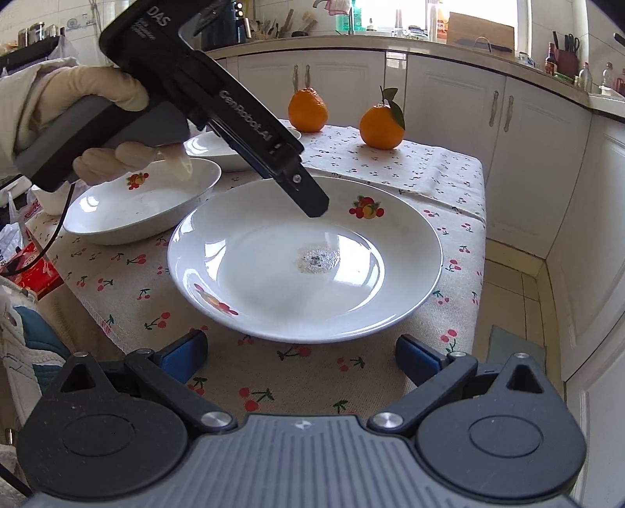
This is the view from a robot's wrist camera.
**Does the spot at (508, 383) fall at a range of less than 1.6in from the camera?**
no

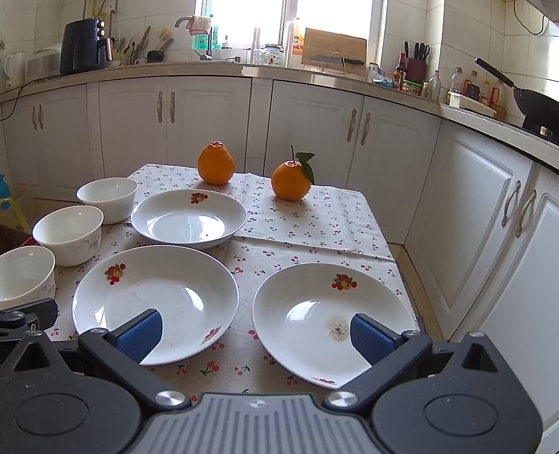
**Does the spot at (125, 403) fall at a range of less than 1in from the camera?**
no

